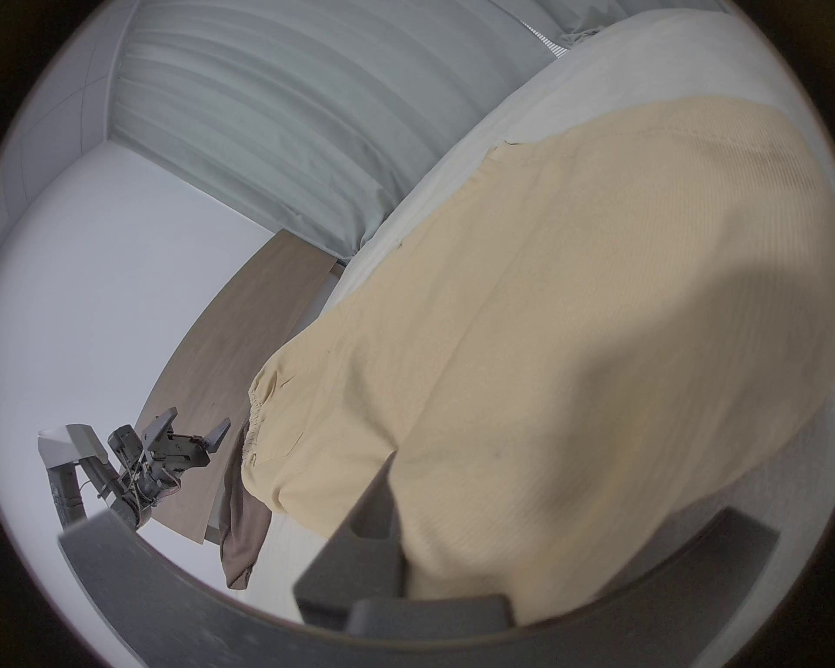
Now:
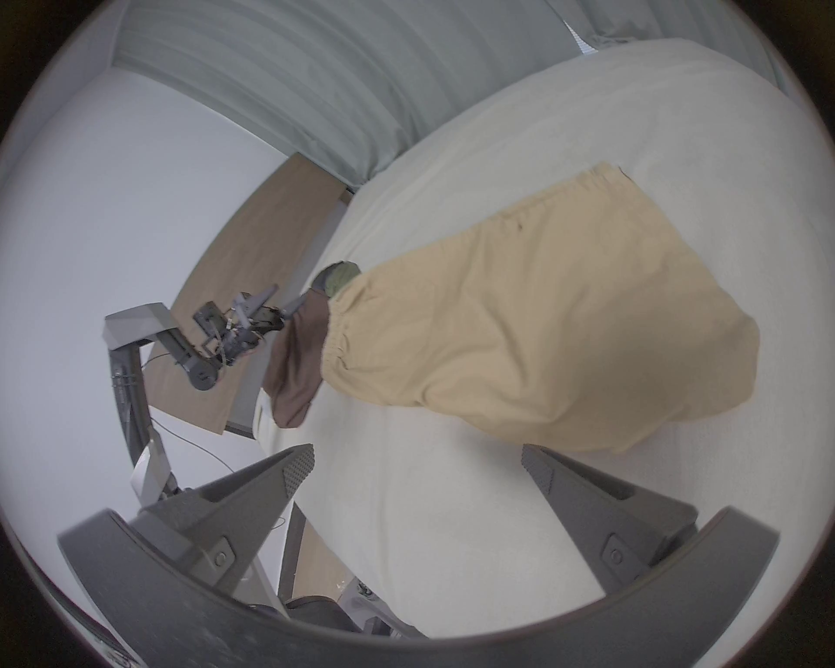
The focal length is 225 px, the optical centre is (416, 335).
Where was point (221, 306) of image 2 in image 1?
[196, 403]
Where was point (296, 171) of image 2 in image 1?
[282, 248]
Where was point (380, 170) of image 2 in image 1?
[368, 237]
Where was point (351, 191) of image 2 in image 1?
[342, 264]
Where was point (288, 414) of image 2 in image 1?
[229, 575]
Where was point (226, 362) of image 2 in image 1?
[144, 502]
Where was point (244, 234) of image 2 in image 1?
[223, 321]
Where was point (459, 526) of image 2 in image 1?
out of view
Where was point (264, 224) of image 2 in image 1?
[245, 309]
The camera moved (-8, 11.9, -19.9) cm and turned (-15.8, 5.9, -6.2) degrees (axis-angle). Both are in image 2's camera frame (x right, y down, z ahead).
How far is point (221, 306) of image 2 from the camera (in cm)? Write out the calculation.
Same point in image 1: (196, 403)
Lens distortion: too large to triangulate
Depth by eye ≈ 75.2 cm
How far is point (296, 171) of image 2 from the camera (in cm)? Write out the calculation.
Same point in image 1: (282, 248)
Lens distortion: too large to triangulate
Depth by eye ≈ 103.1 cm
